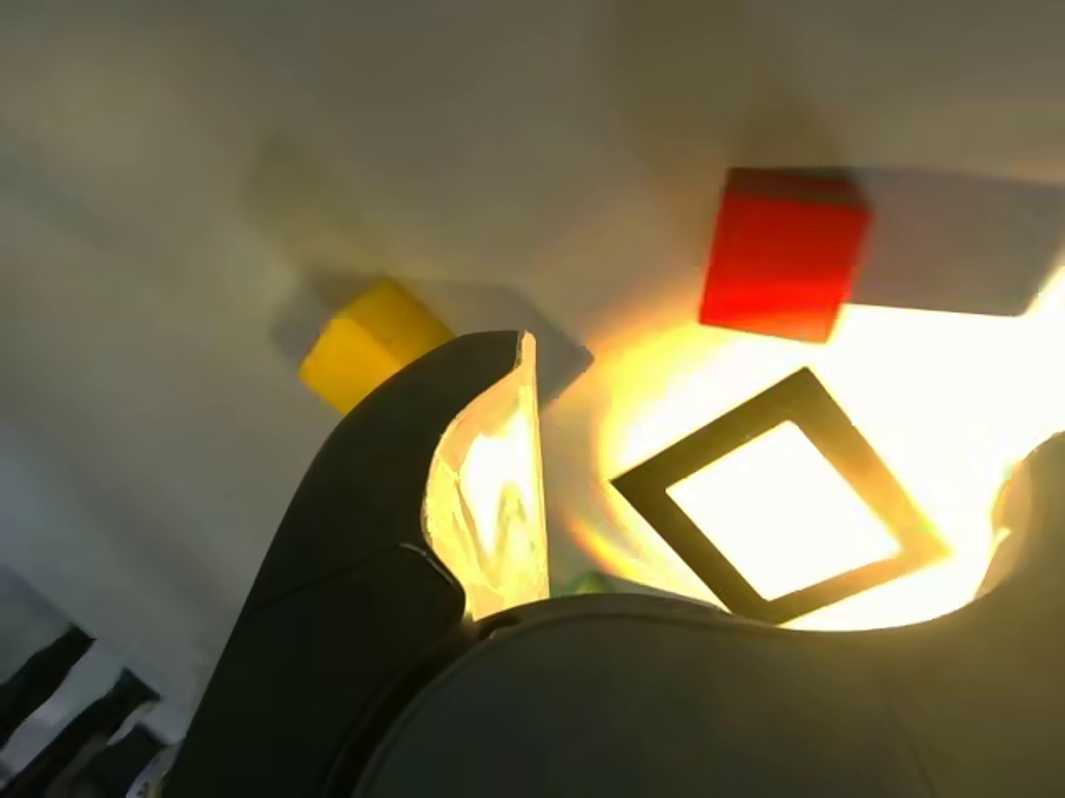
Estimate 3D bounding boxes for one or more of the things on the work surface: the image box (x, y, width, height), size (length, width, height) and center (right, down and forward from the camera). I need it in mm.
red cube: [699, 170, 171, 172], [41, 40, 36], [78, -46, 202] mm

